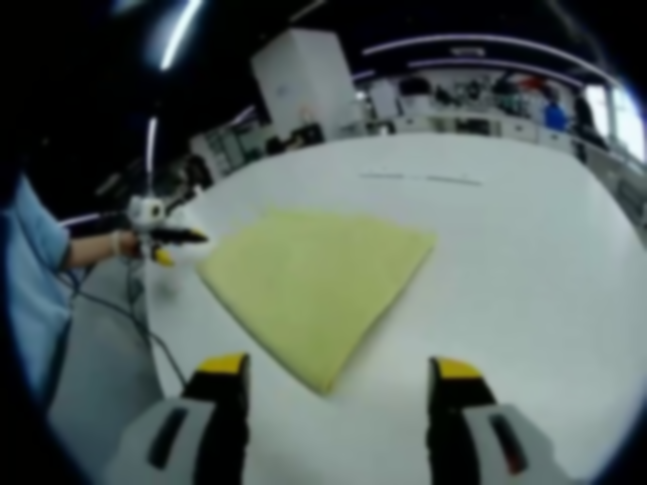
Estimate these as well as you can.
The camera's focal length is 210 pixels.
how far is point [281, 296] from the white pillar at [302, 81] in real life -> The distance from the white pillar at [302, 81] to point [281, 296] is 110.2 inches.
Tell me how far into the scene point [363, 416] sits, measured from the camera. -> From the look of it, point [363, 416] is 4.6 inches from the camera.
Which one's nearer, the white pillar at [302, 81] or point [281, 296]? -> Between point [281, 296] and the white pillar at [302, 81], the nearer to the camera turns out to be point [281, 296].
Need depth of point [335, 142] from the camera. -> Looking through the camera, point [335, 142] is about 42.5 inches away.
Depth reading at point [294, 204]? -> From the lens, point [294, 204] is about 17.7 inches away.
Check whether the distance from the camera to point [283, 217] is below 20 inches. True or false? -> true
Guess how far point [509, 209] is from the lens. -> The camera's distance to point [509, 209] comes out to 9.5 inches.
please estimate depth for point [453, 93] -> The camera sees point [453, 93] at a depth of 125.5 inches.
